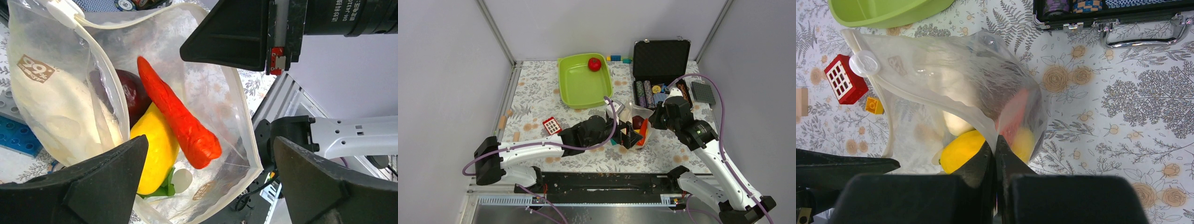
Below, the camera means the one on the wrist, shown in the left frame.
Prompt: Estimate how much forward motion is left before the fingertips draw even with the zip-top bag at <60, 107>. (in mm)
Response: 34mm

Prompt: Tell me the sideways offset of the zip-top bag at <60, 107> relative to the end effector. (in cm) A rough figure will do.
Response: 12cm left

